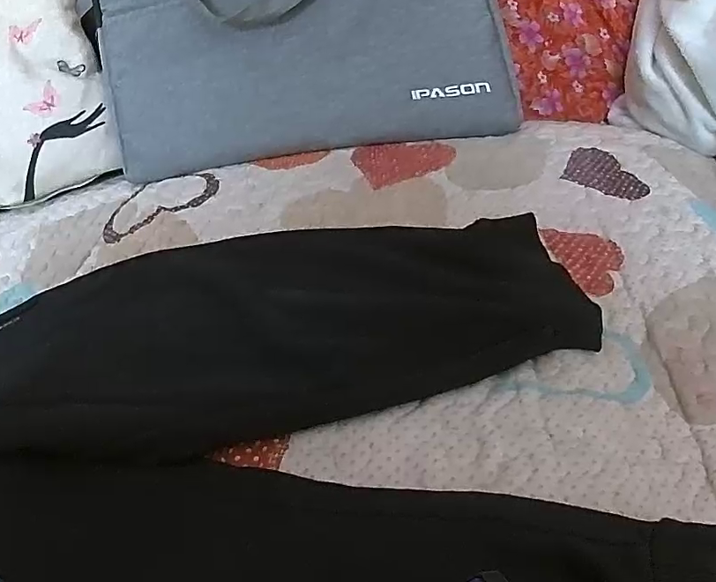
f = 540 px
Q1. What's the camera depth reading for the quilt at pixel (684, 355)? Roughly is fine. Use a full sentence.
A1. The picture puts the quilt at pixel (684, 355) at a depth of 24 cm.

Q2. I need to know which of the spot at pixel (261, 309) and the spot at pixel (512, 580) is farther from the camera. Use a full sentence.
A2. For the spot at pixel (261, 309) versus the spot at pixel (512, 580), the deeper object is the spot at pixel (261, 309).

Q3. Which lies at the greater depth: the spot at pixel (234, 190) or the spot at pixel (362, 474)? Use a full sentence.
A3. Given the spot at pixel (234, 190) and the spot at pixel (362, 474), the farther one from the lens is the spot at pixel (234, 190).

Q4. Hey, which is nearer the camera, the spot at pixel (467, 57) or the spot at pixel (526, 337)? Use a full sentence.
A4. Out of the spot at pixel (467, 57) and the spot at pixel (526, 337), closest to the camera is the spot at pixel (526, 337).

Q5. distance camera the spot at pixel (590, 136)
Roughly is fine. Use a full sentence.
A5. Judging by eye, the spot at pixel (590, 136) is 46 cm from the camera.

